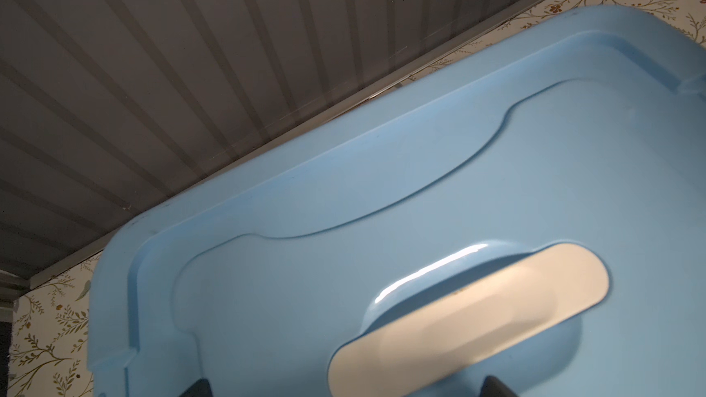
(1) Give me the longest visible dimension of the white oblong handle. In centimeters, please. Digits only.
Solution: 11.7
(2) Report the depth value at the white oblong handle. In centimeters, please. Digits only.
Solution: 10.6
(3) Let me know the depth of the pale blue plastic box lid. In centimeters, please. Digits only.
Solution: 14.1
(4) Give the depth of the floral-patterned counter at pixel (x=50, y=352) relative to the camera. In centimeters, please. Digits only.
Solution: 34.2
